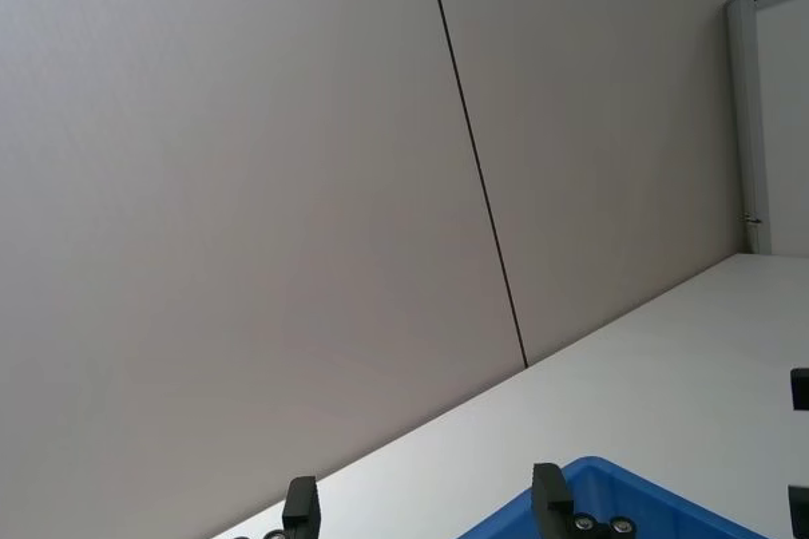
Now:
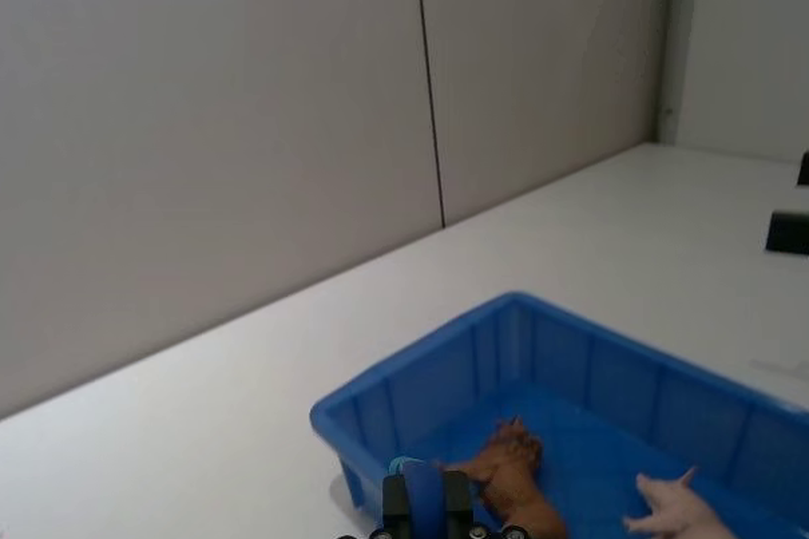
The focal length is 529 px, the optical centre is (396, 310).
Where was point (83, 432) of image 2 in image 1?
out of view
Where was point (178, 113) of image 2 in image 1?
[268, 298]
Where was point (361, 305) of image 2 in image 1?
[444, 459]
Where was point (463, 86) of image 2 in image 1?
[530, 232]
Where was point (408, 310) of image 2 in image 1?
[490, 464]
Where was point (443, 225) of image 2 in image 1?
[525, 364]
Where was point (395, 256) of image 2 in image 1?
[477, 401]
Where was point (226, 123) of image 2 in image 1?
[310, 301]
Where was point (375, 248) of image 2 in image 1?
[457, 394]
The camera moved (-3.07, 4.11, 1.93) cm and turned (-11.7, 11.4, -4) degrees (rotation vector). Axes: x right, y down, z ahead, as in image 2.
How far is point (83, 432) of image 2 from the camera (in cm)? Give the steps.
Same point in image 1: out of view, so can't triangulate
Depth ≈ 39.0 cm
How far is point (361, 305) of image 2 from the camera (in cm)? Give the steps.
Same point in image 1: (444, 459)
Lens distortion: small
Without the rotation = (444, 459) rotated by (11.7, -11.4, 4) degrees = (332, 347)
Shift in y = 347 - 305 = 42 px
Pixels from centre = 347 - 310 = 37 px
Depth = (focal length * move down - pixels from centre * move ahead) / shift = (529 * 4.11 - 37 * 1.93) / 42 = (2174.19 - 71.41) / 42 = 2102.78 / 42 = 50.1 cm
